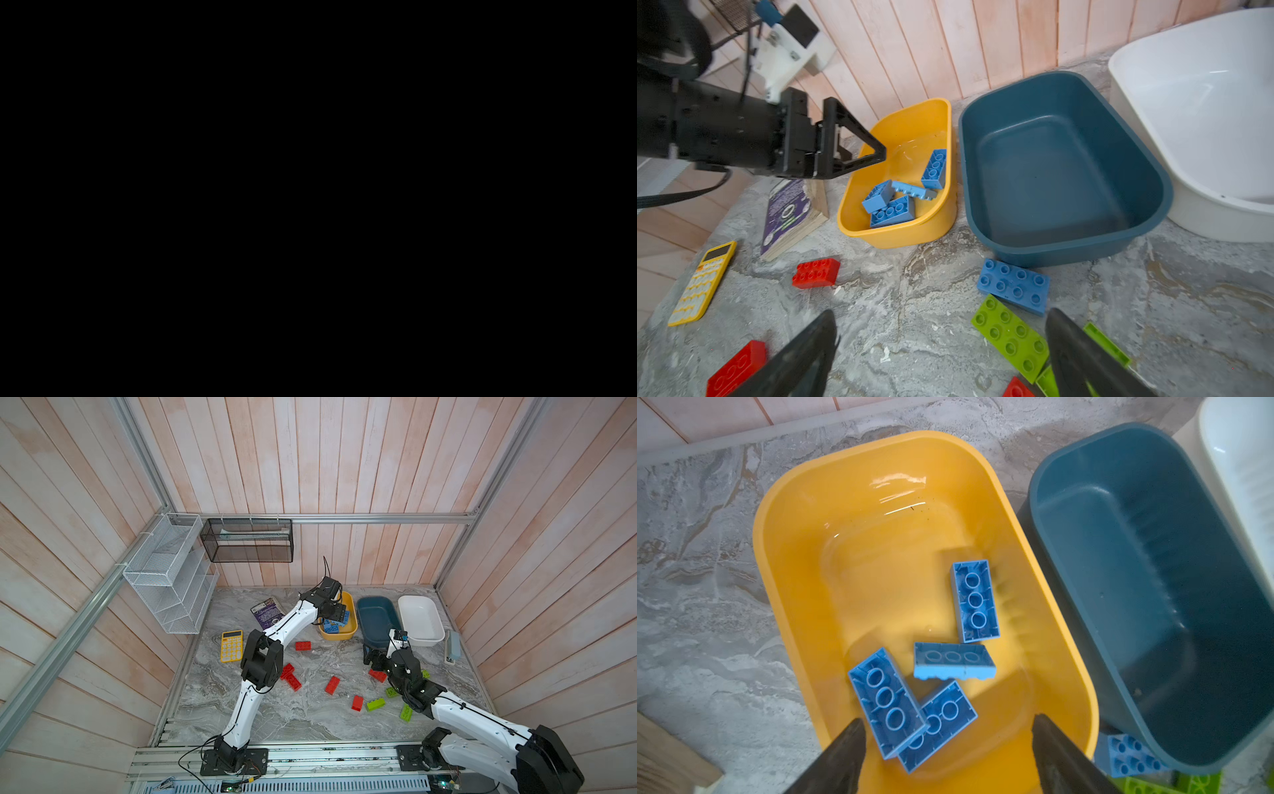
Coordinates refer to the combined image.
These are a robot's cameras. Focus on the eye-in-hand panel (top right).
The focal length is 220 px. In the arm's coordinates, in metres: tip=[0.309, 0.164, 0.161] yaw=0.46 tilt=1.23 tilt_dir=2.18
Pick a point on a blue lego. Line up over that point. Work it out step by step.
Blue lego: pixel (1014, 290)
Going straight down, the gripper lands at: (1004, 363)
Gap right in the image ≈ 0.024 m
Gap up in the image ≈ 0.050 m
Image right, in the arm's axes = (cos(yaw), sin(yaw)) = (cos(0.46), sin(0.46)) = (0.896, 0.444)
Image up, in the arm's axes = (-sin(yaw), cos(yaw)) = (-0.444, 0.896)
Move = gap right · image right + gap up · image up = 0.024 · (0.896, 0.444) + 0.050 · (-0.444, 0.896) = (-0.001, 0.055) m
New position = tip + move = (0.309, 0.164) + (-0.001, 0.055) = (0.308, 0.219) m
Distance to move = √((-0.001)² + 0.055²) = 0.055 m
Lined up to begin with (within 0.02 m)? 0.055 ≥ 0.02, so no
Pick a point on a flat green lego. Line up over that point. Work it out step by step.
Flat green lego: pixel (1011, 338)
Going straight down, the gripper lands at: (1004, 363)
Gap right in the image ≈ 0.013 m
Gap up in the image ≈ 0.013 m
Image right, in the arm's axes = (cos(yaw), sin(yaw)) = (cos(0.46), sin(0.46)) = (0.896, 0.444)
Image up, in the arm's axes = (-sin(yaw), cos(yaw)) = (-0.444, 0.896)
Move = gap right · image right + gap up · image up = 0.013 · (0.896, 0.444) + 0.013 · (-0.444, 0.896) = (0.006, 0.017) m
New position = tip + move = (0.309, 0.164) + (0.006, 0.017) = (0.315, 0.181) m
Distance to move = √(0.006² + 0.017²) = 0.018 m
Lined up to begin with (within 0.02 m)? 0.018 < 0.02, so yes
